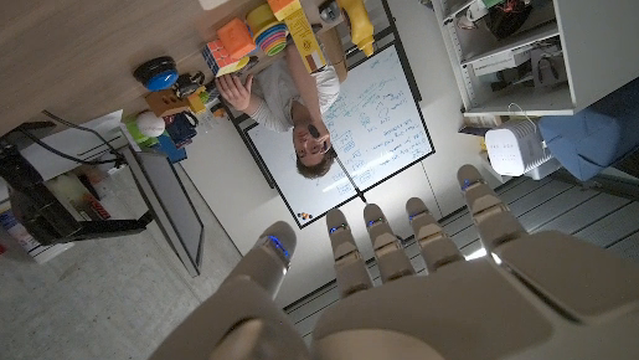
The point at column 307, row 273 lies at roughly 2.56 meters from the camera.
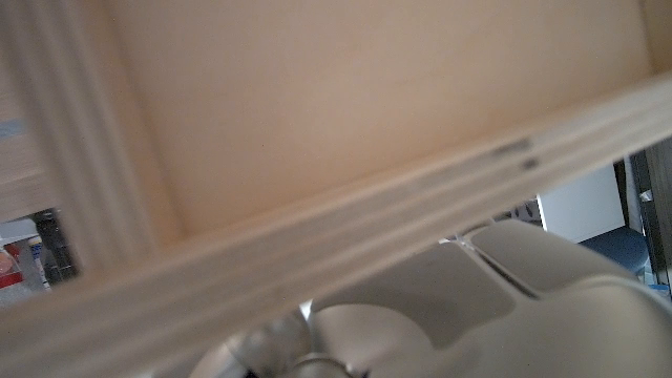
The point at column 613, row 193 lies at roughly 1.27 meters from the camera.
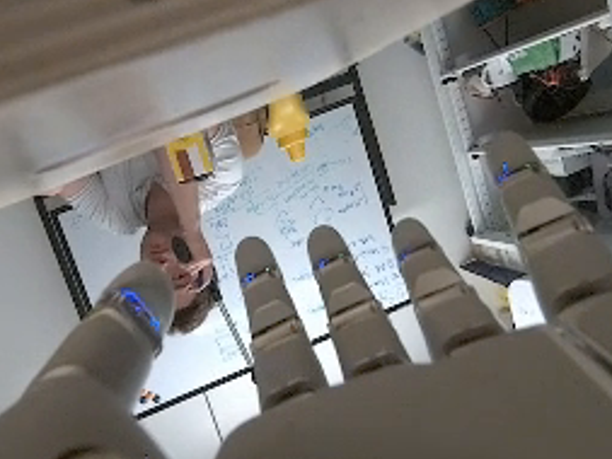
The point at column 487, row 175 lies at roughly 2.26 meters from the camera.
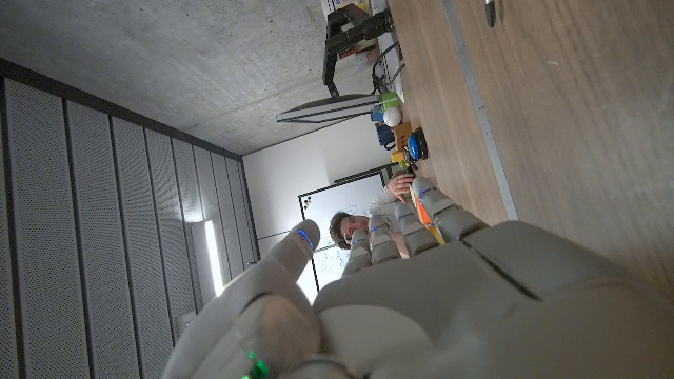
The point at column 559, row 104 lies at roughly 0.15 meters from the camera.
